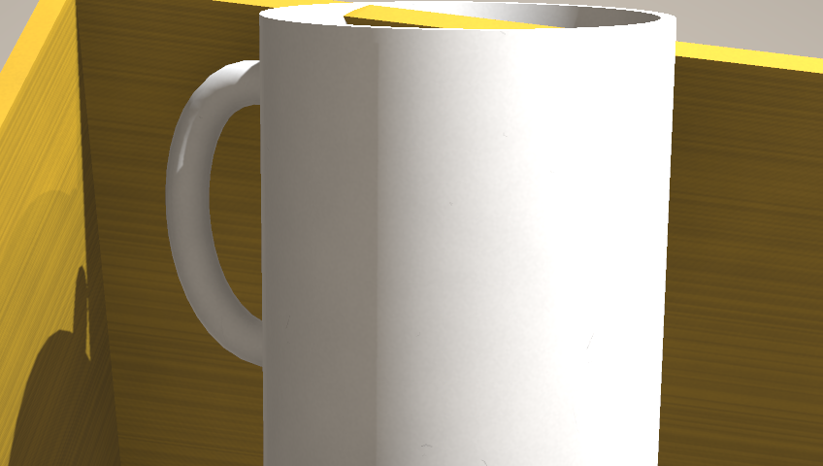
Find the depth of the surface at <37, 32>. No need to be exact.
34 cm
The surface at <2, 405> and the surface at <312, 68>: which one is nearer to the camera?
The surface at <312, 68>
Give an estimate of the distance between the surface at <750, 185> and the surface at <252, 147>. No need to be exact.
12 cm
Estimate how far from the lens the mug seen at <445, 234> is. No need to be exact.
29 cm
